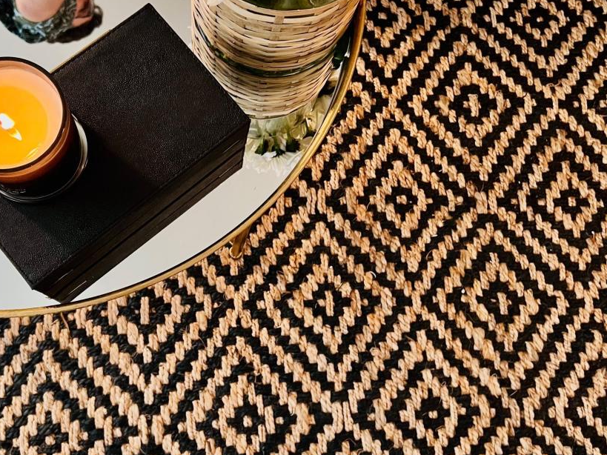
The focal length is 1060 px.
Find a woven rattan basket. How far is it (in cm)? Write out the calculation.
Pixel: (270, 50)
Edge pixels: (196, 51), (335, 45)
Apparent size = √((335 − 196)² + (51 − 45)²) = 139 px
Actual size ≈ 10.5 cm
Depth = focal length × actual size / apparent size = 1060 × 10.5 / 139 = 80.1 cm
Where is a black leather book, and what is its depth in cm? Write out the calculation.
Pixel: (126, 161)
Edge pixels: (17, 267), (200, 64)
Apparent size = √((200 − 17)² + (267 − 64)²) = 273 px
Actual size ≈ 21.5 cm
Depth = focal length × actual size / apparent size = 1060 × 21.5 / 273 = 83.5 cm
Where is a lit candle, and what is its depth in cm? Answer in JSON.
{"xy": [15, 129], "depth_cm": 81.5}
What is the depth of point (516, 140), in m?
1.20
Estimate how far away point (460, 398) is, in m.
1.14
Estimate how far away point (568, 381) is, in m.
1.15
